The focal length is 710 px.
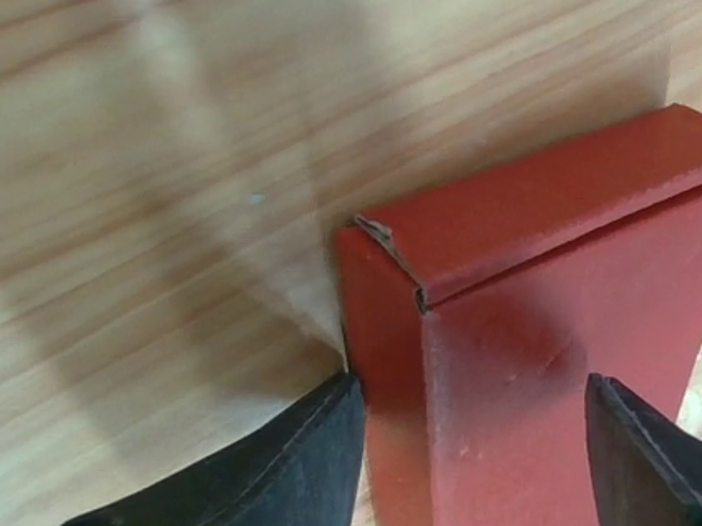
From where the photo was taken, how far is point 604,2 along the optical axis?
0.129m

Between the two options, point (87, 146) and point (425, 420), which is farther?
point (425, 420)

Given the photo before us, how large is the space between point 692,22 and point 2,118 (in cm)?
12.7

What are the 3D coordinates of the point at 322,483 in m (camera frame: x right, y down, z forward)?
(-0.004, 0.035, 0.114)

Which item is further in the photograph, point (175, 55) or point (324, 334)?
point (324, 334)

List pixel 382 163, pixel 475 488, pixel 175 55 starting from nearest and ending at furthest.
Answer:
1. pixel 175 55
2. pixel 382 163
3. pixel 475 488

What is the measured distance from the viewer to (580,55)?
0.133 metres

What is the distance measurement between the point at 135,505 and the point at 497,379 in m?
0.071

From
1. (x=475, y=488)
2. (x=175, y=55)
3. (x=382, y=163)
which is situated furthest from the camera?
(x=475, y=488)

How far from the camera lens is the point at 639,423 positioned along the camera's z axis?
0.105 metres

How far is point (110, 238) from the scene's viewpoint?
110mm

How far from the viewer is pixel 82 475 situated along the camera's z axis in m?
0.131

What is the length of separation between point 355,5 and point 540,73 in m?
0.041

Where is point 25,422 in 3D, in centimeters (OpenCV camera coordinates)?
(-5.0, 2.5, 12.0)

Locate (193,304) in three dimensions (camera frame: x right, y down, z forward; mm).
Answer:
(-25, 7, 123)

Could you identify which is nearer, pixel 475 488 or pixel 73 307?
pixel 73 307

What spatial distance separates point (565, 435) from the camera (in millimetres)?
156

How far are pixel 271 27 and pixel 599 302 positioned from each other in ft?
0.256

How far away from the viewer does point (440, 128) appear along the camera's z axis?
127 millimetres

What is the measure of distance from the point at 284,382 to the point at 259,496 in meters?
0.057

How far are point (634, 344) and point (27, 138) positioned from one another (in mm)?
119

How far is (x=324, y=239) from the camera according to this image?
0.129 m

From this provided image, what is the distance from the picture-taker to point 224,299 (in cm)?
12.6
